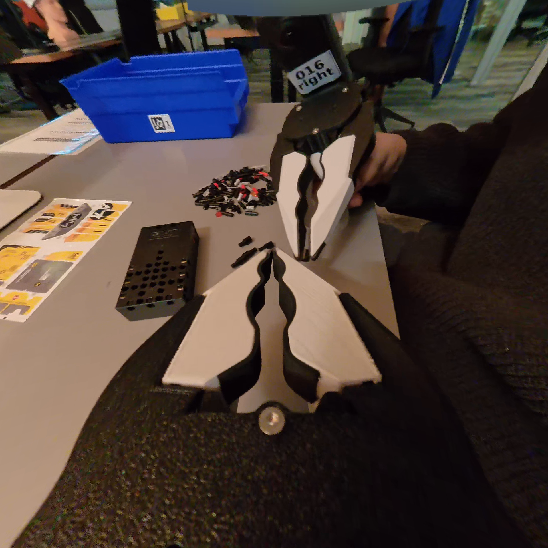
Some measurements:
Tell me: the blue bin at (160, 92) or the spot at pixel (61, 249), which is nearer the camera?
spot at pixel (61, 249)
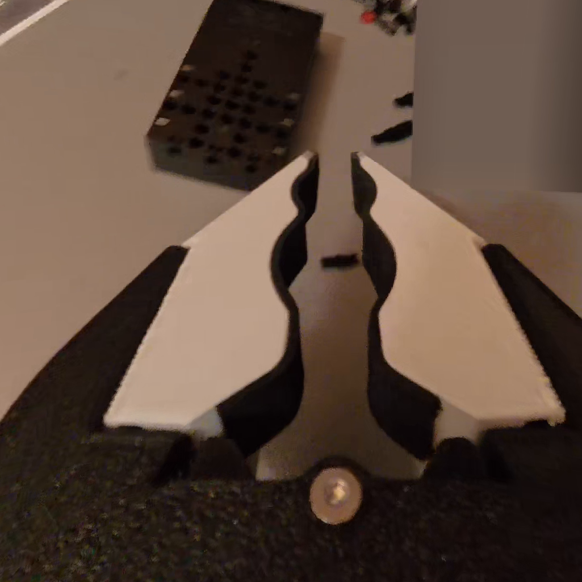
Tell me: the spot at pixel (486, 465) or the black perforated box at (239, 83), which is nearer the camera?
spot at pixel (486, 465)
